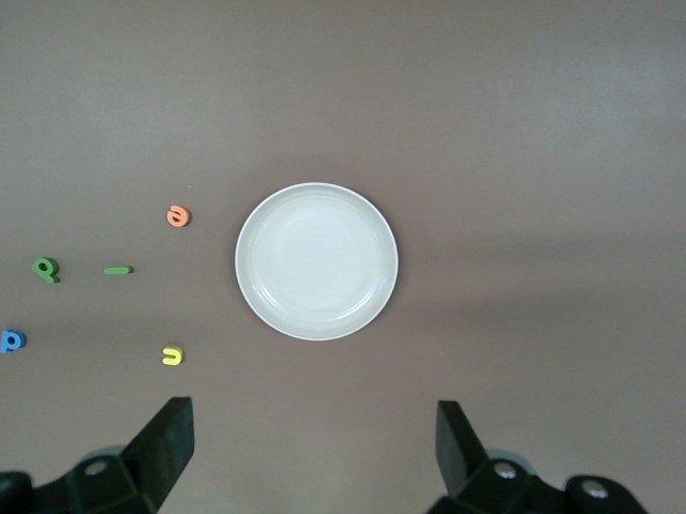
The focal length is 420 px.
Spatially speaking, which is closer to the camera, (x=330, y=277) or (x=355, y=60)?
(x=355, y=60)

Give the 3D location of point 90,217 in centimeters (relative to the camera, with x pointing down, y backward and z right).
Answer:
(-5.2, -52.1, -32.3)

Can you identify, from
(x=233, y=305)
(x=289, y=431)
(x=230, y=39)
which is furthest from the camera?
(x=289, y=431)

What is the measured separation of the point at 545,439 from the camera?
578 mm

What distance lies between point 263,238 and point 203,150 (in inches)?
5.05

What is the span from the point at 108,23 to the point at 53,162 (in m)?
0.179

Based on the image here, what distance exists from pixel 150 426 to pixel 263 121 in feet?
1.406

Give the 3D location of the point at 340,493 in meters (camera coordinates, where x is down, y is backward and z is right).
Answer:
(0.345, -0.605, -0.008)

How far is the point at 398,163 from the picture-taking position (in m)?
0.504

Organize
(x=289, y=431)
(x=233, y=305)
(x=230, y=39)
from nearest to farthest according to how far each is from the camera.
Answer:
1. (x=230, y=39)
2. (x=233, y=305)
3. (x=289, y=431)

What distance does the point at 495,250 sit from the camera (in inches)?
20.66

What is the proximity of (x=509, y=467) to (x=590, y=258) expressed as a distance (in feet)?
1.654

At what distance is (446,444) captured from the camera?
0.133 metres

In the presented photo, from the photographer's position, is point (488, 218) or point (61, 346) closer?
point (488, 218)

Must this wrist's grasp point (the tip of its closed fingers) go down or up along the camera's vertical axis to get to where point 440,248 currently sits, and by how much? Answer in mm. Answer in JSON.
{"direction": "up", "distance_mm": 72}

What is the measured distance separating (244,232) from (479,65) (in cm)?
33.9

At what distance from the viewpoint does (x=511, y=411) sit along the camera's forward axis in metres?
0.571

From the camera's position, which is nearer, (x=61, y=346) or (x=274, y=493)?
(x=61, y=346)

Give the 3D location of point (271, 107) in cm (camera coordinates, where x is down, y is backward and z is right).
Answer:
(-18.0, -49.1, -8.8)

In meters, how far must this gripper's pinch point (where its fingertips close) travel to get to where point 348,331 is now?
0.367

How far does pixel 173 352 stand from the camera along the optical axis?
1.810ft

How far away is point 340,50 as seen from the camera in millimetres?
477

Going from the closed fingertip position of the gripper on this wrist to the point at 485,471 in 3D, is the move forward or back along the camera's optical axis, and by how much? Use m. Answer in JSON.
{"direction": "back", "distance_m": 0.059}

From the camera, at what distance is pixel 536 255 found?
1.723 feet

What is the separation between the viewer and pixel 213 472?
601 millimetres

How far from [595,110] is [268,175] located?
39.9cm

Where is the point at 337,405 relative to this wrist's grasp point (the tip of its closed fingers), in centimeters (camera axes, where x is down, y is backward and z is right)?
(14.4, -41.0, -0.1)
